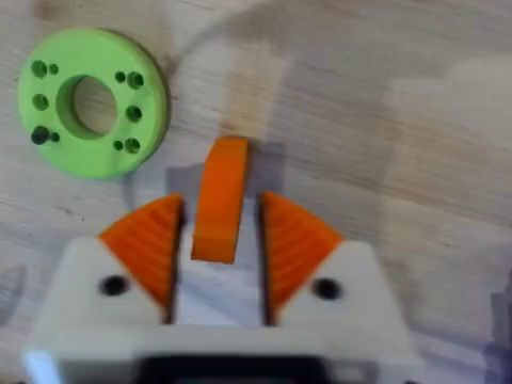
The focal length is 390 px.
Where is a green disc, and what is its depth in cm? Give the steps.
Pixel: (80, 53)
Edge pixels: (19, 103), (168, 103)
Apparent span = 168 - 19 = 149 px
Physical span: about 9.0 cm
Depth = focal length * physical span / apparent span = 390 * 9.0 / 149 = 23.6 cm
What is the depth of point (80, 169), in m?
0.244
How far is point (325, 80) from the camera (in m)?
0.228
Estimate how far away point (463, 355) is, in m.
0.269
